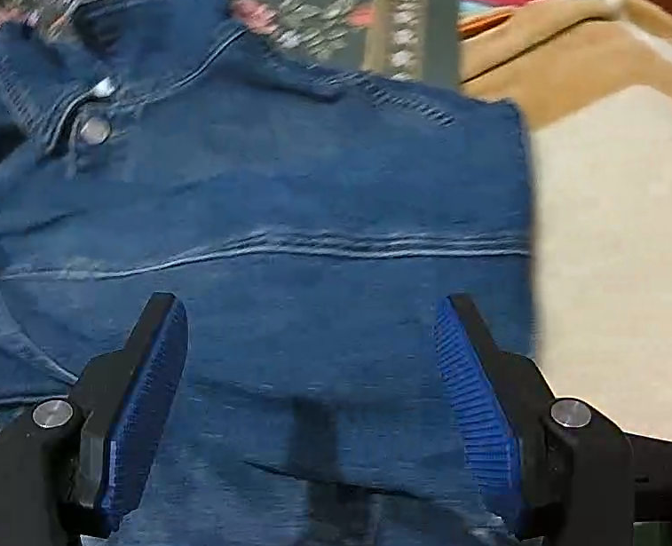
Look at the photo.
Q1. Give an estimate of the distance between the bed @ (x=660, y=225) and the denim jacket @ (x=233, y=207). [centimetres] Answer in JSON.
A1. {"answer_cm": 21.6}

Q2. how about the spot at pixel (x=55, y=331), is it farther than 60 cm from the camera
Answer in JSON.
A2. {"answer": false}

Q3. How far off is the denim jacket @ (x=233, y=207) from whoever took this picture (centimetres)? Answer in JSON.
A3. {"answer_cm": 27.6}

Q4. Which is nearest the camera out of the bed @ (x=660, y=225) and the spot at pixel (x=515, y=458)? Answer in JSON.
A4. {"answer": "spot at pixel (x=515, y=458)"}

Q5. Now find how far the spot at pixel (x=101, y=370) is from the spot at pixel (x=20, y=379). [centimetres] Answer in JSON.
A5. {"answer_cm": 17.3}

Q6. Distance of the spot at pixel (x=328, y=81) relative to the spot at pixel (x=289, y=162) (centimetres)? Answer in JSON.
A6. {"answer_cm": 6.1}

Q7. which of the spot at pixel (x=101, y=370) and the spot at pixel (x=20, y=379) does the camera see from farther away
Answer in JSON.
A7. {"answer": "spot at pixel (x=20, y=379)"}

